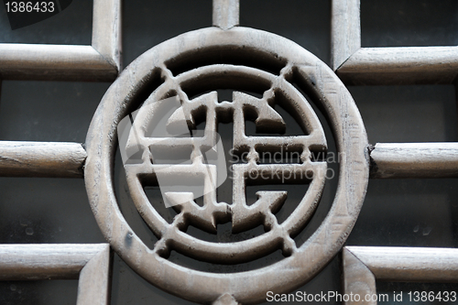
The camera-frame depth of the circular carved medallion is 43.2 cm.
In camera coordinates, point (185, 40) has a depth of 44.4 cm.
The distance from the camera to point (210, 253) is 40.3 cm.
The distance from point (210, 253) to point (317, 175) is 7.3 cm.
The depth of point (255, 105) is 43.0 cm.
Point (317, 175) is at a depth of 41.6 cm.
